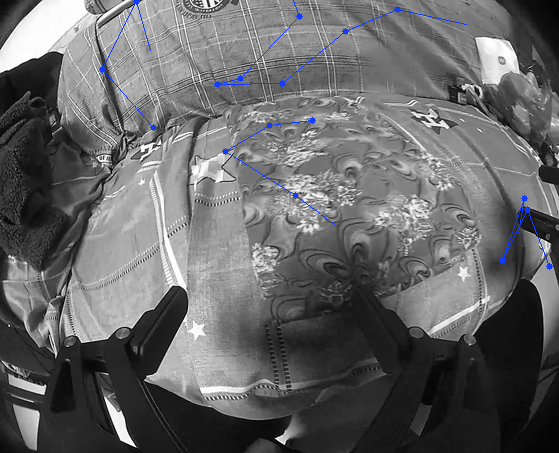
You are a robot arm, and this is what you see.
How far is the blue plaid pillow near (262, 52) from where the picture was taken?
366 millimetres

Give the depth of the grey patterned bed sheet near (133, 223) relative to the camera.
273 millimetres

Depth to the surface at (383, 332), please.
71 millimetres

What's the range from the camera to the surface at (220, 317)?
177 millimetres

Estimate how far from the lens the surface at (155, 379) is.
164 millimetres

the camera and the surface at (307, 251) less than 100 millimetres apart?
no

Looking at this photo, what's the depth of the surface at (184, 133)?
370 millimetres

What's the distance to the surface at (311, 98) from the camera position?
287 millimetres

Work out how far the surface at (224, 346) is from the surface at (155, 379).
102 millimetres

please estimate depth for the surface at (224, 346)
165 millimetres

